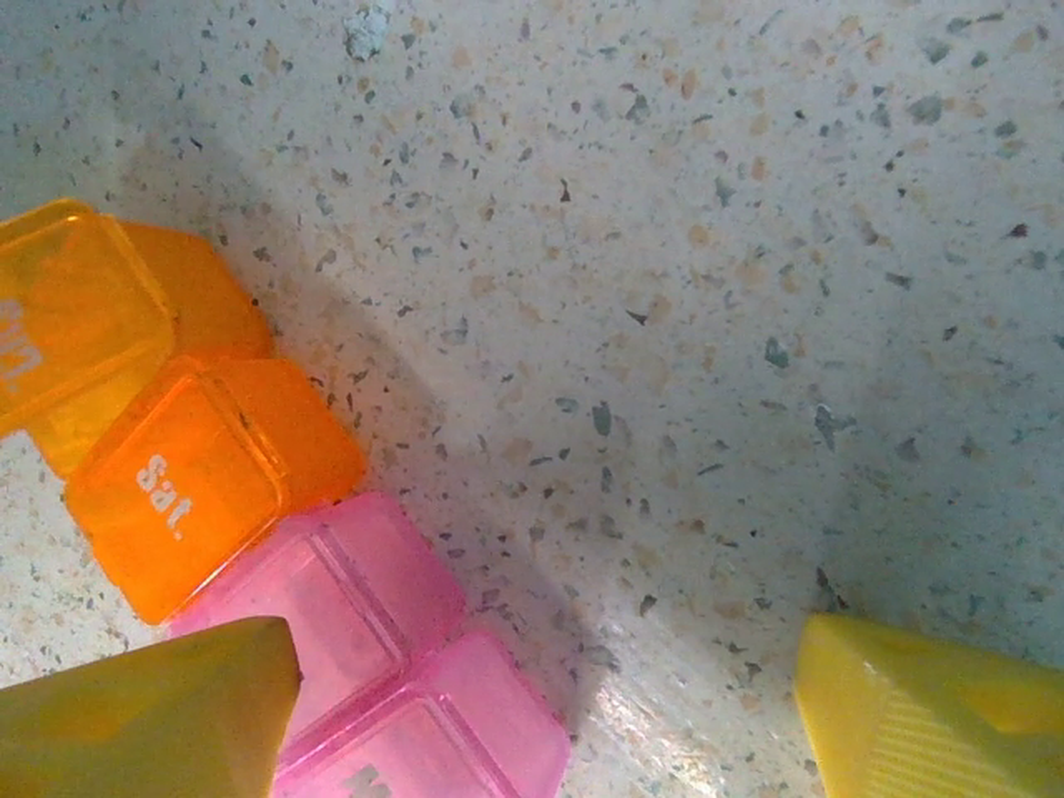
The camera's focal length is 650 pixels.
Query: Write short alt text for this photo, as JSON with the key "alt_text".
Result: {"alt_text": "A weekly pill organizer with orange and pink compartments on a speckled surface, with two yellow gripper fingers at the bottom of the view."}
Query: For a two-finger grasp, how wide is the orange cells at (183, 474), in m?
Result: Approximately 0.028 m.
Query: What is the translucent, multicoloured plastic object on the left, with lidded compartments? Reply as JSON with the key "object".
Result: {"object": "weekly pill organizer"}
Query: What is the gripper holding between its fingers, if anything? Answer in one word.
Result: Nothing
